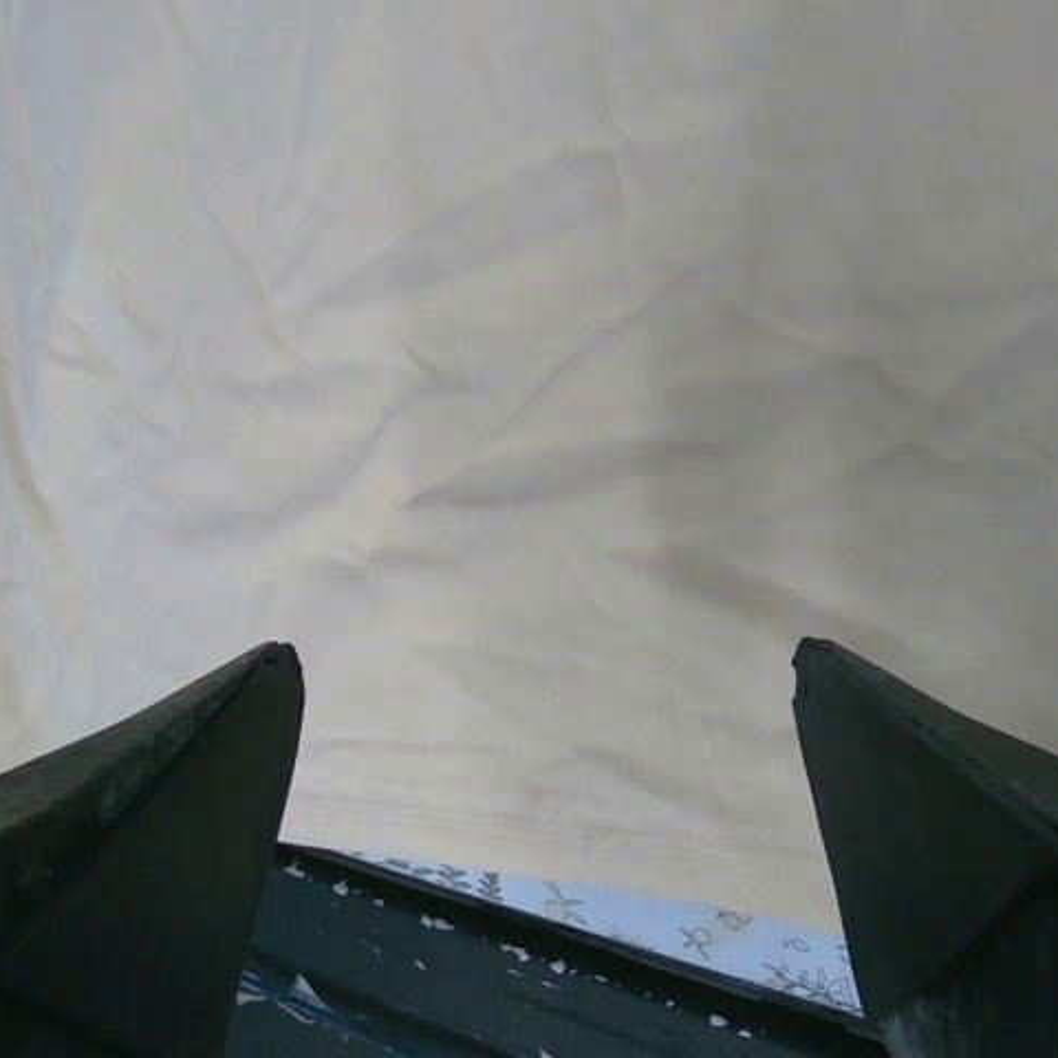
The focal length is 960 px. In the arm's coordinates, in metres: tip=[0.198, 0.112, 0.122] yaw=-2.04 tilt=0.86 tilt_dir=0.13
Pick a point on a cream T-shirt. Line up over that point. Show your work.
Cream T-shirt: pixel (490, 333)
Going straight down, the gripper lands at: (797, 535)
Offset right in the picture ≈ -0.096 m
Offset up in the picture ≈ 0.051 m
Picture right, in the arm's axes = (cos(yaw), sin(yaw)) = (cos(-2.04), sin(-2.04)) = (-0.452, -0.892)
Picture up, in the arm's axes = (-sin(yaw), cos(yaw)) = (0.892, -0.452)
Move = offset right × picture right + offset up × picture up = -0.096 × (-0.452, -0.892) + 0.051 × (0.892, -0.452) = (0.089, 0.063) m
Target = tip + move = (0.198, 0.112) + (0.089, 0.063) = (0.287, 0.175) m
Length of the move = √(0.089² + 0.063²) = 0.109 m
Lined up before moving (within 0.02 m)? 0.109 ≥ 0.02, so no
